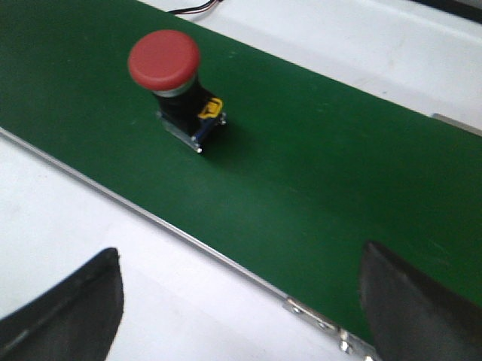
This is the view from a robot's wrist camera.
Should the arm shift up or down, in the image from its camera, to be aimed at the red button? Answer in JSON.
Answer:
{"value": "up"}
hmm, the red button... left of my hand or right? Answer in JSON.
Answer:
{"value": "left"}
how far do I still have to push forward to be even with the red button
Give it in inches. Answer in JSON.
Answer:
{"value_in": 3.4}
